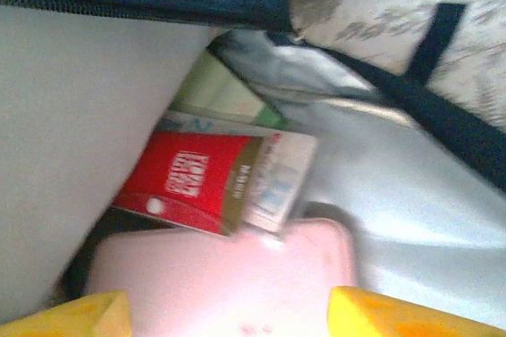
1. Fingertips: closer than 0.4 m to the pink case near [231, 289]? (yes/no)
yes
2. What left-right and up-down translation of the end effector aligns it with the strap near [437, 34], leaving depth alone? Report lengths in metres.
0.191 to the right, then 0.054 up
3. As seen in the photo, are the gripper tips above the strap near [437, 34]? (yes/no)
no
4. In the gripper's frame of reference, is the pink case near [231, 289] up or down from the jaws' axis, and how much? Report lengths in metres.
0.101 down
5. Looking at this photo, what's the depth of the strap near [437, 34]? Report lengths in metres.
0.306
